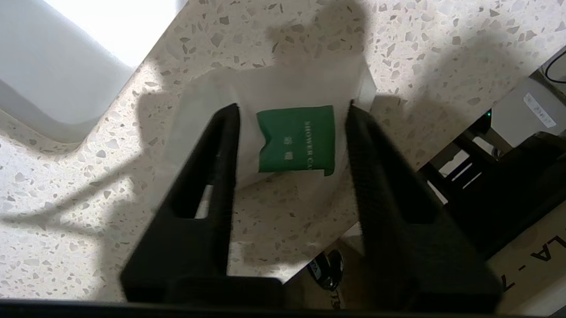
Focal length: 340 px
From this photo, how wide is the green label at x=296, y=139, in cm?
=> I'd say 2.5 centimetres.
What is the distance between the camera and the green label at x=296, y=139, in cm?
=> The green label at x=296, y=139 sits about 12.6 centimetres away.
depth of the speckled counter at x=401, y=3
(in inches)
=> The camera is 5.1 inches from the speckled counter at x=401, y=3.
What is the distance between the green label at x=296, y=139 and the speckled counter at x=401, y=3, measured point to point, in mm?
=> About 66 millimetres apart.
